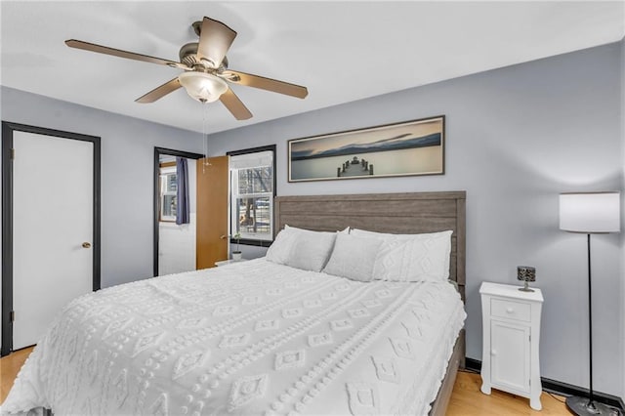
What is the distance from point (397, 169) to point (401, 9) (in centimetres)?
152

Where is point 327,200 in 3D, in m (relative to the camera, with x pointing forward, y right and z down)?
(3.44, 0.17, -0.08)

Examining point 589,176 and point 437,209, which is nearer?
point 589,176

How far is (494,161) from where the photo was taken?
101 inches

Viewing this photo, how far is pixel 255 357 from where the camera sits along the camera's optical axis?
1.16 m

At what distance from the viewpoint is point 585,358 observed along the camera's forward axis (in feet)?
7.28

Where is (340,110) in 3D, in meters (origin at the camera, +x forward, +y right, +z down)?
(3.43, 0.31, -1.08)

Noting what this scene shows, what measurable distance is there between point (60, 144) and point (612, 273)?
498cm

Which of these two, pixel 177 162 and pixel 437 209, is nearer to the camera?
pixel 437 209

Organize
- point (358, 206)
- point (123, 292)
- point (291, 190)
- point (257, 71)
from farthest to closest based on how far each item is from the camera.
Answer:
point (291, 190), point (358, 206), point (257, 71), point (123, 292)

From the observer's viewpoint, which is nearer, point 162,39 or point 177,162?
point 162,39

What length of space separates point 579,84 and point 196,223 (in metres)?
4.50

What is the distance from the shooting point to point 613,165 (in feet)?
7.02

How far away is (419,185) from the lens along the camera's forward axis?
293 centimetres

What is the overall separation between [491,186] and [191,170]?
177 inches

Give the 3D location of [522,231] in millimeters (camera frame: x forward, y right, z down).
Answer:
(2432, 1655, 188)

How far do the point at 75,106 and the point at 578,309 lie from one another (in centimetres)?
496

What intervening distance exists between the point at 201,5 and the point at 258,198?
2.82 m

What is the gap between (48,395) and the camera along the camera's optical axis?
1.74 meters

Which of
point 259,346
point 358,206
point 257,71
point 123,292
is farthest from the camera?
point 358,206

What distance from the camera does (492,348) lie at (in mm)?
2277

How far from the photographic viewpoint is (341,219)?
10.9 ft

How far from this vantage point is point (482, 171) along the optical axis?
8.58ft
